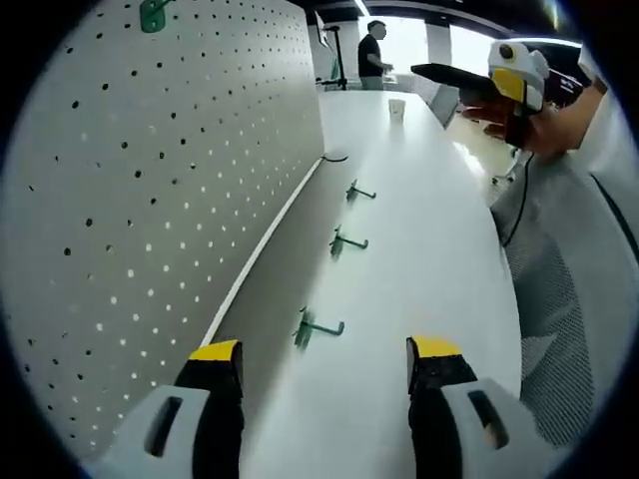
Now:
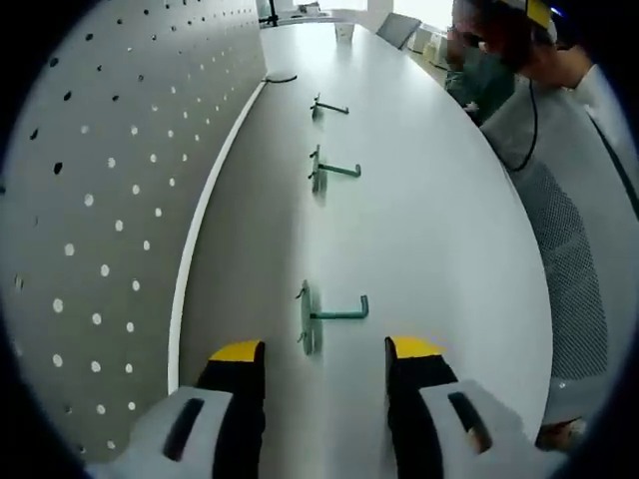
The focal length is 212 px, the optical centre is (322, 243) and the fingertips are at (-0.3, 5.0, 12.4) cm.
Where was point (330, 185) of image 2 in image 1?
[343, 252]
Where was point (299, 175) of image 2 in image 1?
[324, 241]
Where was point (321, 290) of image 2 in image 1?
[317, 314]
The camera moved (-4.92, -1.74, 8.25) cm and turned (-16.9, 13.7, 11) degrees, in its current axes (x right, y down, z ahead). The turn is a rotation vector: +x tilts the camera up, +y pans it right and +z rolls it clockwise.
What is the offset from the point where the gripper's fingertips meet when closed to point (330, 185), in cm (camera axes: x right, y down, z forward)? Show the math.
Same point in image 1: (343, 252)
Lens distortion: small
Corrected for the turn = (343, 252) rotated by (16.9, -13.7, -11) degrees = (287, 189)
Shift in x = 287 - 330 = -43 px
Pixels from centre = 287 - 322 = -35 px
Depth = (focal length · move right - pixels from centre · move ahead) / shift = (212 · (-4.92) - (-35) · 8.25) / (-43) = (-1043.04 - (-288.75)) / (-43) = -754.29 / (-43) = 17.5 cm
Right of the camera ≈ 0.7 cm
Down from the camera ≈ -5.0 cm
From the fingertips = (right, down, depth) - fingertips = (0.7, -5.0, 17.5) - (-0.3, 5.0, 12.4) = (1.0, -10.0, 5.1) cm
If I closed now, would that point be between the fingertips? no
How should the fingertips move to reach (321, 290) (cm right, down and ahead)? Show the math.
Same point in image 1: (317, 314)
Lens distortion: small
Corrected for the turn = (317, 314) rotated by (16.9, -13.7, -11) degrees = (274, 255)
Shift in x = 274 - 321 = -47 px
Pixels from centre = 274 - 322 = -48 px
Depth = (focal length · move right - pixels from centre · move ahead) / shift = (212 · (-4.92) - (-48) · 8.25) / (-47) = (-1043.04 - (-396)) / (-47) = -647.04 / (-47) = 13.8 cm
Right of the camera = (x - centre x) · depth / focal length = (321 - 322) · 13.8 / 212 = -0.1 cm
Down from the camera = (y - centre y) · depth / focal length = (290 - 243) · 13.8 / 212 = 3.1 cm
From the fingertips = (right, down, depth) - fingertips = (-0.1, 3.1, 13.8) - (-0.3, 5.0, 12.4) = (0.2, -1.9, 1.4) cm
If I closed now, would that point be between the fingertips? no
